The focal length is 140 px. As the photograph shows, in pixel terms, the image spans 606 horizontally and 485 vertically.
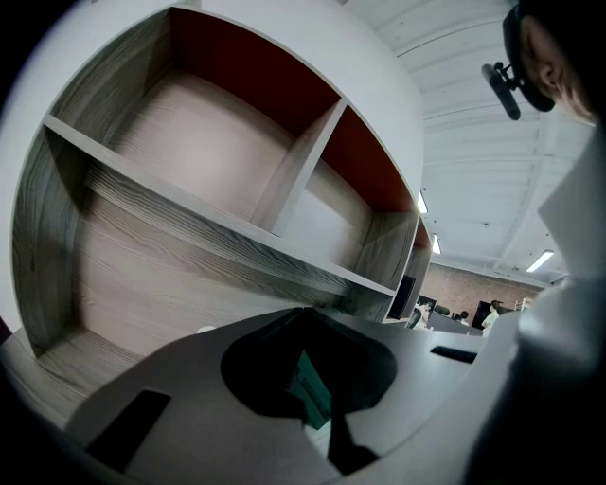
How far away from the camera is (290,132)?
0.791ft

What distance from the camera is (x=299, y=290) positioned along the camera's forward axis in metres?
0.302

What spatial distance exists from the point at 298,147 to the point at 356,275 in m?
0.201

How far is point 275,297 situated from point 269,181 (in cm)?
22.6

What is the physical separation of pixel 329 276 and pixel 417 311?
1.354 metres

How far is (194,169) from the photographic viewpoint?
0.583ft

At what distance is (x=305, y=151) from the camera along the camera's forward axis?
0.148 metres

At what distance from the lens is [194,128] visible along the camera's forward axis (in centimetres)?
16.2

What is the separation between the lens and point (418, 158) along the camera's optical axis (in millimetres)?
598

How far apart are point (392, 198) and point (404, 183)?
0.219 ft

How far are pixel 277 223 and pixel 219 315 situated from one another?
227mm

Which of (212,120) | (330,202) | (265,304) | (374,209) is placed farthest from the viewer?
(374,209)

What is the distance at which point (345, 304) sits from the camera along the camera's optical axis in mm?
361

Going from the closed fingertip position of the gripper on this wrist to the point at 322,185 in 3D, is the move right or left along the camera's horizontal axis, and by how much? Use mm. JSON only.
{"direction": "right", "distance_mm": 37}

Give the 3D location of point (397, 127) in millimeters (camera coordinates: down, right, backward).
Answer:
(-490, 414, -456)

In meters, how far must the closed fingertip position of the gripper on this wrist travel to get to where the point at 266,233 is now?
0.071

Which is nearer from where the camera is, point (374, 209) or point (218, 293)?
point (218, 293)

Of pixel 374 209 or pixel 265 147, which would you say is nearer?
pixel 265 147

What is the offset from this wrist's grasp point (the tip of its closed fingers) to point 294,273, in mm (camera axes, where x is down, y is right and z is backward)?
(12, -23, -165)

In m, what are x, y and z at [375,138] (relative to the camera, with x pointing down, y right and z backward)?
(-0.157, 0.114, -0.180)

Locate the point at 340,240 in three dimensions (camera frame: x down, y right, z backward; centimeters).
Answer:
(0.0, 9.5, -34.5)

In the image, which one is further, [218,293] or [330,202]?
[330,202]

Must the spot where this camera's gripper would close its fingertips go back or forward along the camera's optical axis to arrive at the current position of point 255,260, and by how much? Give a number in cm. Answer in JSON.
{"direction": "forward", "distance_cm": 12.5}

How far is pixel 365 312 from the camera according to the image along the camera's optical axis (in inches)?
12.04

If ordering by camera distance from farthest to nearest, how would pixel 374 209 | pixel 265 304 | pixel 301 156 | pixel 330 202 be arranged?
pixel 374 209 → pixel 330 202 → pixel 265 304 → pixel 301 156

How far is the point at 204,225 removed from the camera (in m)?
0.187

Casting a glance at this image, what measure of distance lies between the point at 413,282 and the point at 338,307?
0.699 ft
